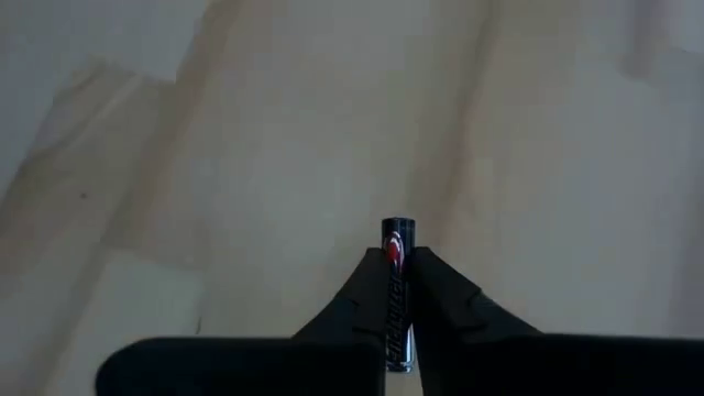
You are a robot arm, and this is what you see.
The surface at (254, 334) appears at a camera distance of 14.3 centimetres.
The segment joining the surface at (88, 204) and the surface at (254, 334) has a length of 8.9 centimetres.
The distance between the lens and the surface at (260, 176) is 15.5 centimetres.
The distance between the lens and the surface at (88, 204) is 14.8 centimetres.
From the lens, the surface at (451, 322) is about 6.3 centimetres away.
